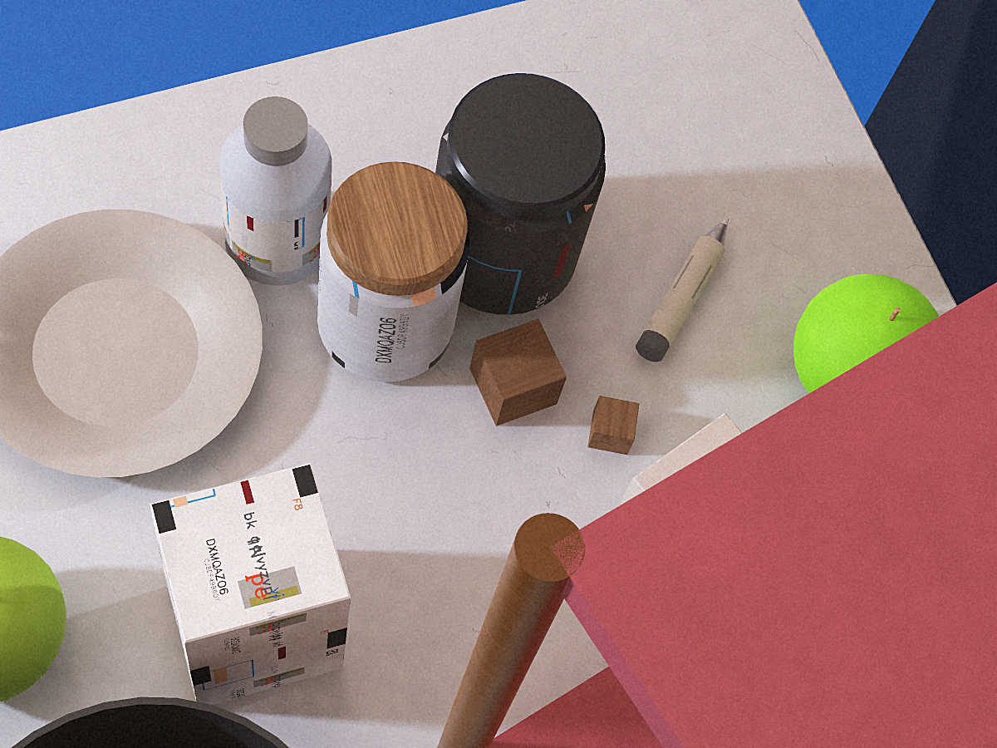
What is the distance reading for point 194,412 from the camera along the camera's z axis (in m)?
0.850

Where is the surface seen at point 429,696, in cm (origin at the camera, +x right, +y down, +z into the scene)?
(-3.2, 15.2, 81.7)

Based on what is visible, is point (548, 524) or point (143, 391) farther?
point (143, 391)

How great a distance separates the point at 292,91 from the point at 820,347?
12.54 inches

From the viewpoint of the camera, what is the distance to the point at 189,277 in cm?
88.0

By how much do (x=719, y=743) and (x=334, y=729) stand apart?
0.352 meters

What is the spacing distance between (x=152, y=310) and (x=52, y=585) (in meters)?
0.168

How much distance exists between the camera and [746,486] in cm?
52.1

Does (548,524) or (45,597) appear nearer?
(548,524)

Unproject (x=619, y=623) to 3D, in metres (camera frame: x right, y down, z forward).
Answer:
(0.035, 0.072, 0.499)

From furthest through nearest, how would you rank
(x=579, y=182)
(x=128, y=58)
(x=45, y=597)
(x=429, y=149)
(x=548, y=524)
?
(x=128, y=58) > (x=429, y=149) > (x=579, y=182) > (x=45, y=597) > (x=548, y=524)

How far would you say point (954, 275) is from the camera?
1279 mm

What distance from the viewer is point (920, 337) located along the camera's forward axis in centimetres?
54.9

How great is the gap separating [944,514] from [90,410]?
0.470 metres

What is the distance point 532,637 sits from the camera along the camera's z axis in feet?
1.831

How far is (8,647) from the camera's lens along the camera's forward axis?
2.439 ft

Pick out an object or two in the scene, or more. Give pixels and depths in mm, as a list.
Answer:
- jar (523, 187): 804 mm
- marker (682, 294): 902 mm

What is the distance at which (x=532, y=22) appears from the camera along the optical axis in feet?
3.216
